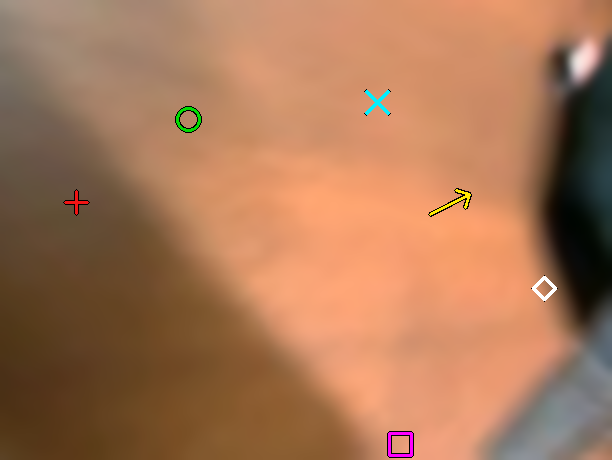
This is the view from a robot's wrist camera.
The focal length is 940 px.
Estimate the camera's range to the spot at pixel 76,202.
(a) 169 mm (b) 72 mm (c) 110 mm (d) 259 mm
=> a
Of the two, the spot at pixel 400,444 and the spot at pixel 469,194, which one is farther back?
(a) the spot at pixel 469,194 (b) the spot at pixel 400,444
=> a
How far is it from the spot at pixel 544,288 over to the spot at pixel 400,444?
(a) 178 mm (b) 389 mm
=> a
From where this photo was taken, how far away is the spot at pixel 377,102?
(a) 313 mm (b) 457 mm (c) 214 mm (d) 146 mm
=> a
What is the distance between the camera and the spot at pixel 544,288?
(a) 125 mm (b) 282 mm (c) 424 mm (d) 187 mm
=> c
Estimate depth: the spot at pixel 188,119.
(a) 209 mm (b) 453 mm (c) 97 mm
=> a
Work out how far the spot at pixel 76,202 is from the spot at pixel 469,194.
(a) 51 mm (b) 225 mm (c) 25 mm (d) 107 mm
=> b
